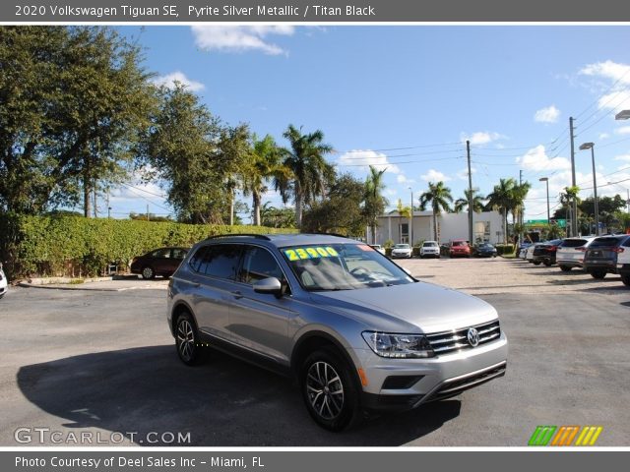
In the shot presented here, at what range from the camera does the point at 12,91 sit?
57.9 ft

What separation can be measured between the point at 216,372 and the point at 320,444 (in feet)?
8.43

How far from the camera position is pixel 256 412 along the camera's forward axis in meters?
4.90

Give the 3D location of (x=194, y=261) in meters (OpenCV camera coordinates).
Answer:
(-1.69, 0.35, 6.98)

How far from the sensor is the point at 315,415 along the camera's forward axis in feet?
14.7

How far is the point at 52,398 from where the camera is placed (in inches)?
215

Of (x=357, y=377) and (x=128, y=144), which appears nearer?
(x=357, y=377)

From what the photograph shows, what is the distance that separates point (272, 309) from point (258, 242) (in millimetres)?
1003

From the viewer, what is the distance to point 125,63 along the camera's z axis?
21406 mm

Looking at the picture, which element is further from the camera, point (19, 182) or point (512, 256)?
point (512, 256)

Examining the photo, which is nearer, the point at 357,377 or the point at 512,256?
the point at 357,377

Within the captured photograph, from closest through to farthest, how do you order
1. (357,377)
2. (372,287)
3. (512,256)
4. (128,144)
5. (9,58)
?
1. (357,377)
2. (372,287)
3. (9,58)
4. (128,144)
5. (512,256)

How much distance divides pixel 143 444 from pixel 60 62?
20.0m

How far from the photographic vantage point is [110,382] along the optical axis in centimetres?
600

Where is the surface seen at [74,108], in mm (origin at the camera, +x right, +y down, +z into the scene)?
(-9374, -4965, 19453)

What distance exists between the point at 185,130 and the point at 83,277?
30.6ft

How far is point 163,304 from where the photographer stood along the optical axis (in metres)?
13.1

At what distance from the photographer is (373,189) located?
60.8 metres

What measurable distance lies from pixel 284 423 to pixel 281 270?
4.90 ft

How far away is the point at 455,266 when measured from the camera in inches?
1220

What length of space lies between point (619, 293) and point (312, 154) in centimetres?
3617

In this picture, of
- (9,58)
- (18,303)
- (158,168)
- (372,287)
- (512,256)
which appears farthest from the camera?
(512,256)

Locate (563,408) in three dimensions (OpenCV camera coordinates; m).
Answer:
(2.44, 1.70, 4.91)
